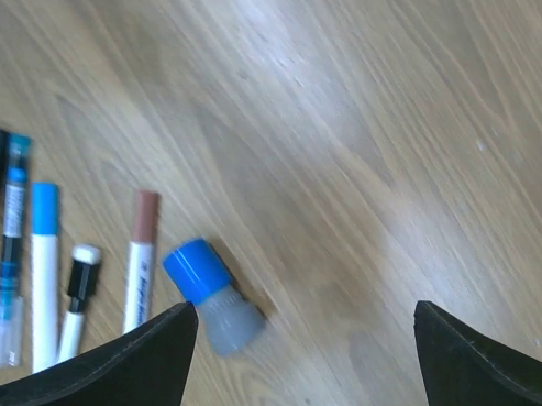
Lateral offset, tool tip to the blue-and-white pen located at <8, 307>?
7.3 in to the left
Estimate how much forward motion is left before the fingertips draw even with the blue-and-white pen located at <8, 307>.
2.5 in
